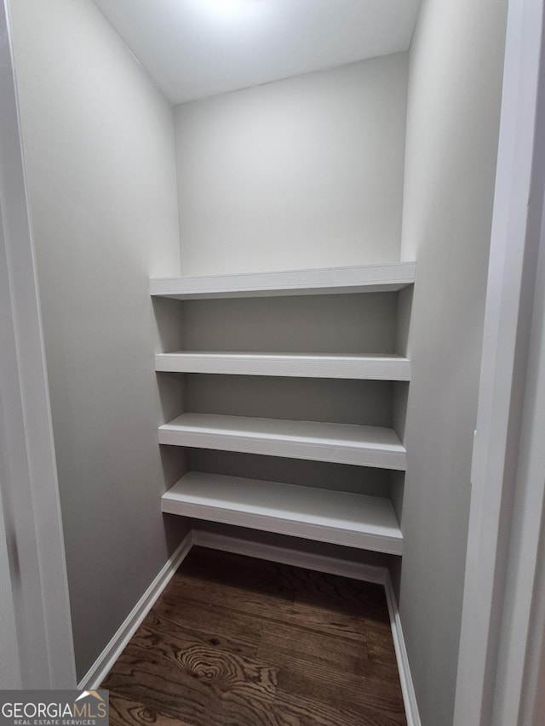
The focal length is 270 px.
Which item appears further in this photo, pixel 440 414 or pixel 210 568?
pixel 210 568

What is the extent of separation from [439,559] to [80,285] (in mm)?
1367

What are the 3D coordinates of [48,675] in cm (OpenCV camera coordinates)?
(-42, 59, 50)

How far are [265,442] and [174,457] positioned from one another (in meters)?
0.60

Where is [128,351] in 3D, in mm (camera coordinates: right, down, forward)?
(-617, -51, 1138)

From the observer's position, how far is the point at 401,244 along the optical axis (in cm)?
126

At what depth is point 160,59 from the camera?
117cm

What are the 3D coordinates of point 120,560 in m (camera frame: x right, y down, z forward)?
(-0.63, 0.82, 1.10)

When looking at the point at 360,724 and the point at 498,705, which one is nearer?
the point at 498,705

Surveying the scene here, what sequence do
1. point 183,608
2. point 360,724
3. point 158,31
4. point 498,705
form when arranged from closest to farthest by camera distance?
1. point 498,705
2. point 360,724
3. point 158,31
4. point 183,608

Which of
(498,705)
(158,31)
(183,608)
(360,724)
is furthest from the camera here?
(183,608)

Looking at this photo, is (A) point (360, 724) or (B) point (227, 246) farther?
(B) point (227, 246)

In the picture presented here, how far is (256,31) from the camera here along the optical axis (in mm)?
1073

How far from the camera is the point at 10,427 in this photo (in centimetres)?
45

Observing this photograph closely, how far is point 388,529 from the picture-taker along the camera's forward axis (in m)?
1.14

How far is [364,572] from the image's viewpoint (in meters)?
1.39

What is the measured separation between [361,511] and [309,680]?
24.3 inches

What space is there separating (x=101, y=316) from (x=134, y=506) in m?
0.83

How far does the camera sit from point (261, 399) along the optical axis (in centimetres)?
150

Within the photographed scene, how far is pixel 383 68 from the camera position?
1.18 m

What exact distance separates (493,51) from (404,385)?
2.97 ft

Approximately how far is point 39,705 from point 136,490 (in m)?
0.69

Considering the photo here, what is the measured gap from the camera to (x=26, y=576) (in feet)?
1.56
